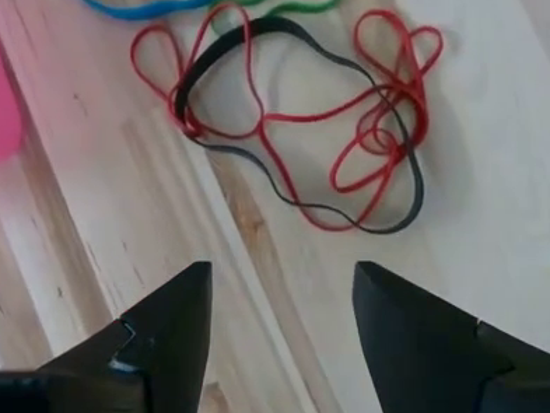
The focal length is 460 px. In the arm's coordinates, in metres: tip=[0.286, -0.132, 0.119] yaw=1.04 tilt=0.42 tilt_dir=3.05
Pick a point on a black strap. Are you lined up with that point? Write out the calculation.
Black strap: at (268, 25)
Spot straight below the gripper: (318, 249)
Error right in the image ≈ -0.025 m
Error up in the image ≈ 0.118 m
Image right, in the arm's axes = (cos(yaw), sin(yaw)) = (cos(1.04), sin(1.04)) = (0.506, 0.862)
Image up, in the arm's axes = (-sin(yaw), cos(yaw)) = (-0.862, 0.506)
Move = error right * image right + error up * image up = -0.025 * (0.506, 0.862) + 0.118 * (-0.862, 0.506) = (-0.114, 0.038) m
New position = tip + move = (0.286, -0.132) + (-0.114, 0.038) = (0.172, -0.094) m
Distance to move = sqrt((-0.114)^2 + 0.038^2) = 0.120 m
Lined up (within 0.02 m)? 0.120 >= 0.02, so no
